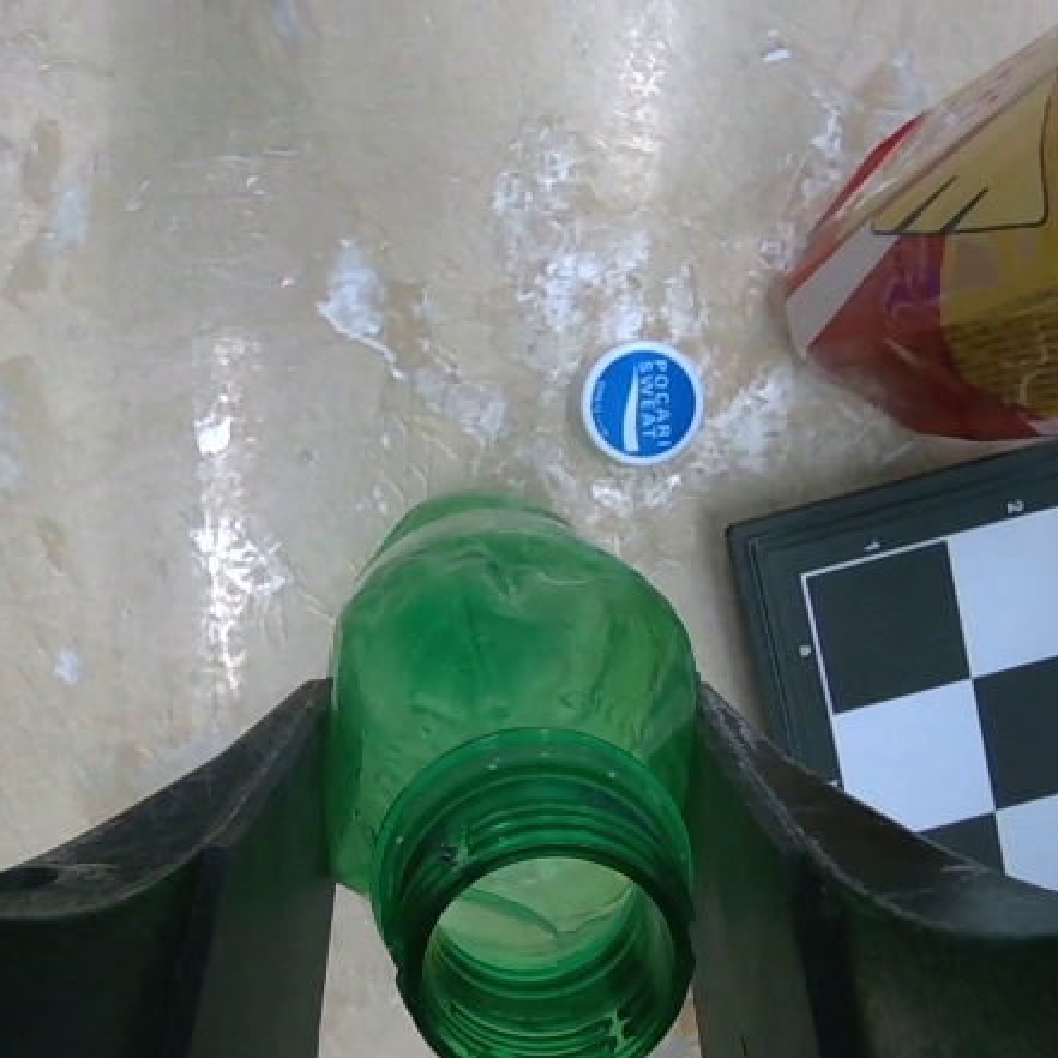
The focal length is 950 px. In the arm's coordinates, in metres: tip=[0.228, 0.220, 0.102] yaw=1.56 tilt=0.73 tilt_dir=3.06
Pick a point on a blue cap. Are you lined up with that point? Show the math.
Blue cap: at (639, 401)
Spot straight below the gripper: (509, 703)
Offset right in the picture ≈ 0.034 m
Offset up in the picture ≈ 0.050 m
Picture right, in the arm's axes = (cos(yaw), sin(yaw)) = (cos(1.56), sin(1.56)) = (0.011, 1.000)
Picture up, in the arm's axes = (-sin(yaw), cos(yaw)) = (-1.000, 0.011)
Move = offset right * picture right + offset up * picture up = 0.034 * (0.011, 1.000) + 0.050 * (-1.000, 0.011) = (-0.050, 0.035) m
Goal = tip + move = (0.228, 0.220) + (-0.050, 0.035) = (0.178, 0.255) m
Length of the move = sqrt((-0.050)^2 + 0.035^2) = 0.061 m
Lined up (within 0.02 m)? 0.061 >= 0.02, so no
